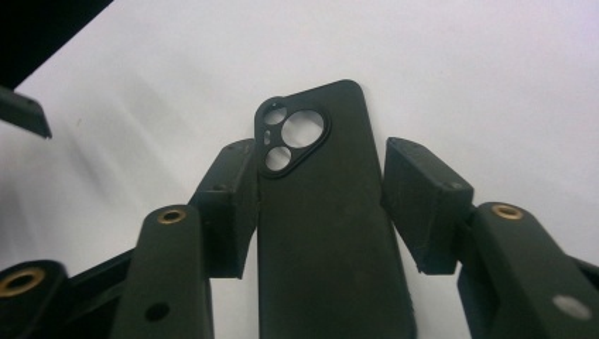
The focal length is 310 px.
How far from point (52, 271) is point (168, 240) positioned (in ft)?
0.07

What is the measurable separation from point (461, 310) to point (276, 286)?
0.296 feet

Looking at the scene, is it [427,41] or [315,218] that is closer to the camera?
[315,218]

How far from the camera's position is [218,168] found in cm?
8.9

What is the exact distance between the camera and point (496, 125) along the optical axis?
0.562 ft

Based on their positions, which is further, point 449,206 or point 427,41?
point 427,41

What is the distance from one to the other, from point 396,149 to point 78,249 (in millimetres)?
253

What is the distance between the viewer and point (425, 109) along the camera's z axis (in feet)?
0.62

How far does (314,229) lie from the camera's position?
171mm

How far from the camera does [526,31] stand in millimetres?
190

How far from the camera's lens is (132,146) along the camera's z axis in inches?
10.50

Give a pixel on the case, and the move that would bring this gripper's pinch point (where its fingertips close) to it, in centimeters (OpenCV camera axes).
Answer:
(321, 212), offset (0.4, 1.8, 6.2)

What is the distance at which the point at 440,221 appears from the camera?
0.253 feet

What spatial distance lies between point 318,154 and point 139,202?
0.15 m

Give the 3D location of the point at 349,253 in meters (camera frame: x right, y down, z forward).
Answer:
(0.026, 0.044, 0.159)

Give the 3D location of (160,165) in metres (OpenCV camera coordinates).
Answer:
(-0.111, -0.003, 0.245)

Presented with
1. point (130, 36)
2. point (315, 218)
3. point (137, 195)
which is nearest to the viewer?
point (315, 218)

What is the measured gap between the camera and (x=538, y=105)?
0.17 metres
